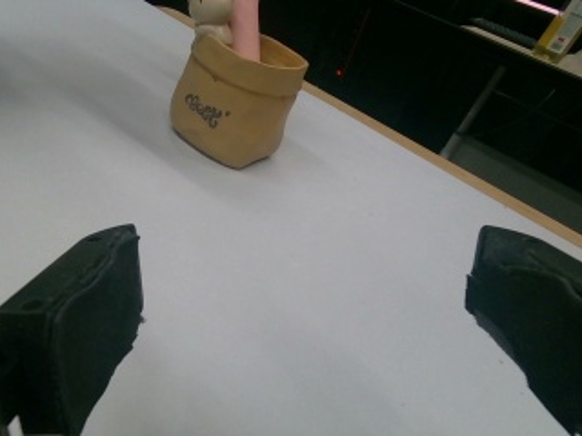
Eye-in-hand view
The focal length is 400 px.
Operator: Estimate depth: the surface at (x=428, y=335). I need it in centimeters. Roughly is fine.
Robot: About 21 centimeters from the camera.
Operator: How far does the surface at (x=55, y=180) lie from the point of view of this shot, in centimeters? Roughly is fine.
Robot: The camera is 21 centimeters from the surface at (x=55, y=180).
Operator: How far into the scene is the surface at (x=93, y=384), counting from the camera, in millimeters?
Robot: I'd say 67 millimeters.
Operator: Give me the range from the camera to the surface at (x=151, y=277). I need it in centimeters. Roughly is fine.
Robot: The camera is 18 centimeters from the surface at (x=151, y=277).
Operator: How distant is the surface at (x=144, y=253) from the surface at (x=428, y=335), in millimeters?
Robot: ~154 millimeters
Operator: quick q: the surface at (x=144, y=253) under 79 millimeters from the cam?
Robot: Nope.
